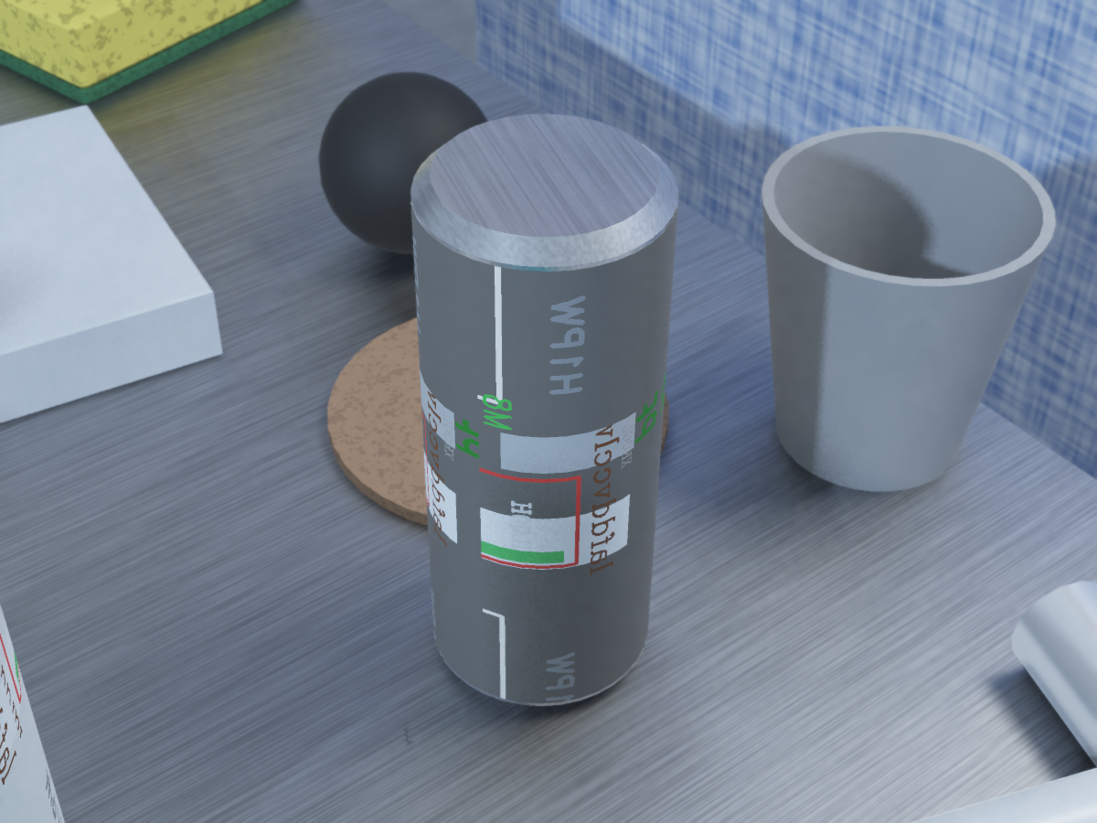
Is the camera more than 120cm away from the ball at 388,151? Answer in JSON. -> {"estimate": false}
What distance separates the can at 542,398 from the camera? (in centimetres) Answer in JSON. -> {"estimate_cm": 33.2}
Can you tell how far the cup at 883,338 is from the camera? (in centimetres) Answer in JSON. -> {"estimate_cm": 41.3}
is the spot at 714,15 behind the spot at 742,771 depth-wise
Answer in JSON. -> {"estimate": true}
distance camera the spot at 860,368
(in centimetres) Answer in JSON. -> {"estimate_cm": 42.3}
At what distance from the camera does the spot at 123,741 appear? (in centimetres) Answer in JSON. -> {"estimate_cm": 38.9}
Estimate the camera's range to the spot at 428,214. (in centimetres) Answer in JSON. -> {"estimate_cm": 32.2}
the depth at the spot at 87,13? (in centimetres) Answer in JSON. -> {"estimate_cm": 59.5}
